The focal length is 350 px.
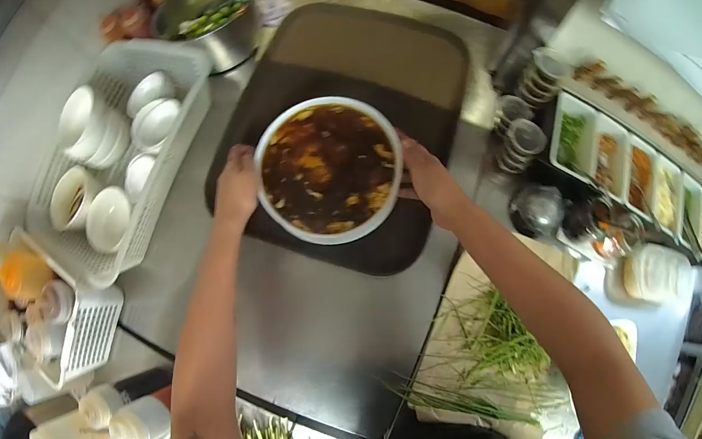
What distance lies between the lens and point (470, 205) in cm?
35.1

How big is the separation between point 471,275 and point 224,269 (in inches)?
13.11

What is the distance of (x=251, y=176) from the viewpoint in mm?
428

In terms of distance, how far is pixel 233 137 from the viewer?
553 millimetres

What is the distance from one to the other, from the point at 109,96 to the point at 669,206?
107.2 centimetres

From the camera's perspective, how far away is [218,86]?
0.586 m

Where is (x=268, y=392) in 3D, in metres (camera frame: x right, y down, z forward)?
(-0.131, 0.267, 0.486)

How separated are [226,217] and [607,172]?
1.857ft

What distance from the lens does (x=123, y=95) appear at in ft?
1.863

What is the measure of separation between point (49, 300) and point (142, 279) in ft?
0.704

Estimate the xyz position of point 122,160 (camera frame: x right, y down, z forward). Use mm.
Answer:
(-443, -122, 564)

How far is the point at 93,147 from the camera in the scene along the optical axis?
0.450m

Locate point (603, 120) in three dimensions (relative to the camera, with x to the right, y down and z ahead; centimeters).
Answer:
(40.5, -17.0, 43.8)

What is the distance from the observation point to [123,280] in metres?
0.511

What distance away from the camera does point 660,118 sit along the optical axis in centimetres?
34.8

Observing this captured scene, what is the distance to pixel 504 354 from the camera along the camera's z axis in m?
0.440
